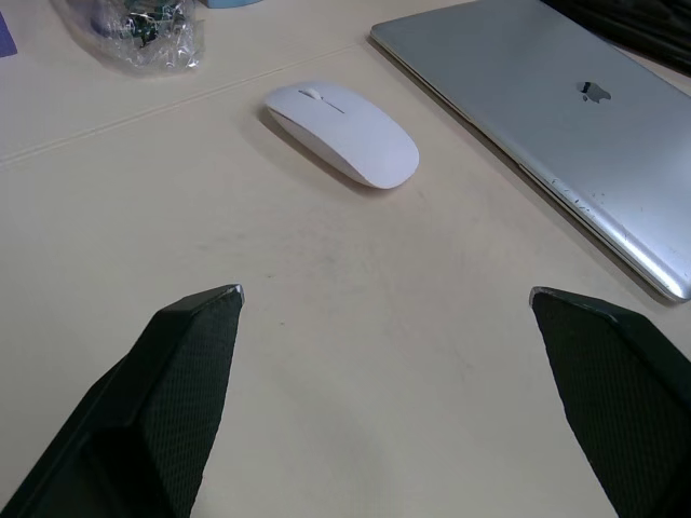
Operator: For the laptop near (x=596, y=128) and the white mouse near (x=337, y=123), whose distance to the camera is larger?
Robot: the laptop
